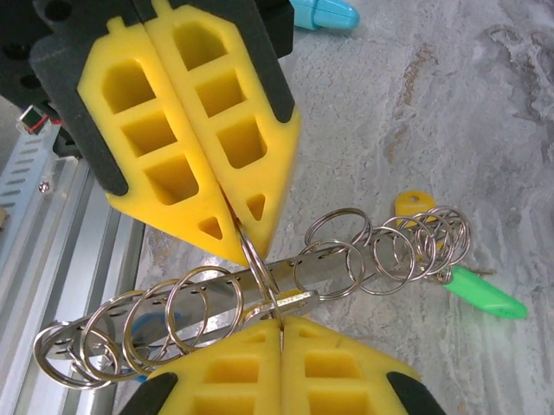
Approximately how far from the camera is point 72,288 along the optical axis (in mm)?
214

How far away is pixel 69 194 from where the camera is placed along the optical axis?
0.26m

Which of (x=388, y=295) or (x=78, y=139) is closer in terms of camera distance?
(x=78, y=139)

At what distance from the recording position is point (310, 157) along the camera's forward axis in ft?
0.76

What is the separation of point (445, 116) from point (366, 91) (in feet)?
0.20

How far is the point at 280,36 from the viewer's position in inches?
5.10

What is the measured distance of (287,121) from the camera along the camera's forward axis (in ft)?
0.28

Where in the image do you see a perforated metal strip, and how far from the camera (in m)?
[325,269], 0.128 m

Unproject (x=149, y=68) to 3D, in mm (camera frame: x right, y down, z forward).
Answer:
(-30, -32, 77)

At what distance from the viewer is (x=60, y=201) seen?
25.3 cm

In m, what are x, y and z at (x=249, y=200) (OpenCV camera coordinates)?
(-0.007, -0.002, 0.085)

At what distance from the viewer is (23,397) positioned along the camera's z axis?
184 millimetres

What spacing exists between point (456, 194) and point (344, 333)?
0.348 feet

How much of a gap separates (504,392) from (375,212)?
0.345 ft

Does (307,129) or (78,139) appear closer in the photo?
(78,139)

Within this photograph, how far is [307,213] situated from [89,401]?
0.518 feet

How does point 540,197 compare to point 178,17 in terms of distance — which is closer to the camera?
point 178,17

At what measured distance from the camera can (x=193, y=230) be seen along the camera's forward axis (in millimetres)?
83

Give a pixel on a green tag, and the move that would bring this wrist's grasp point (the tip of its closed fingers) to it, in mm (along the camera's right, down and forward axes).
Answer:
(485, 296), offset (92, 4, 58)
